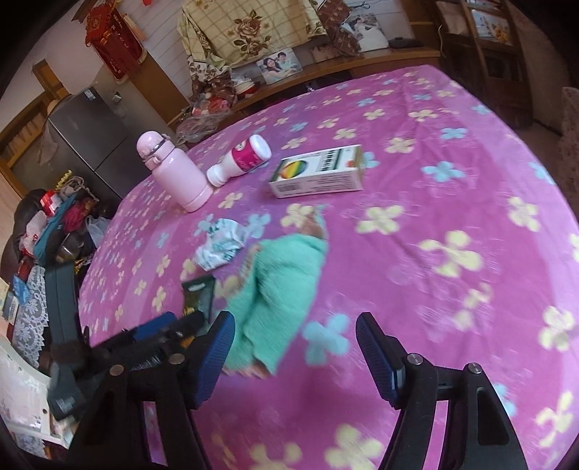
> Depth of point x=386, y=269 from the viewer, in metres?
0.158 metres
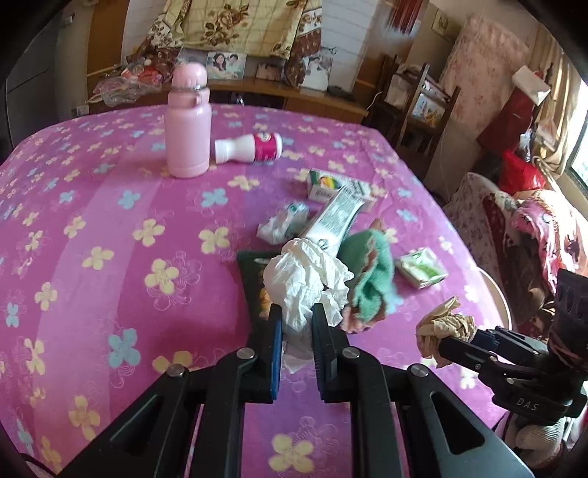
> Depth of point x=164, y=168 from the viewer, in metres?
0.302 metres
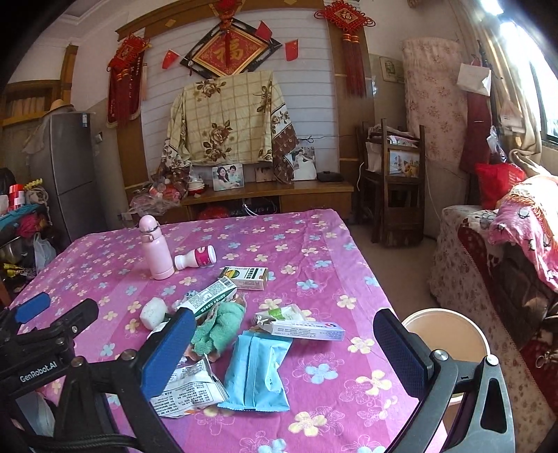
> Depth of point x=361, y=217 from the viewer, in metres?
1.808 metres
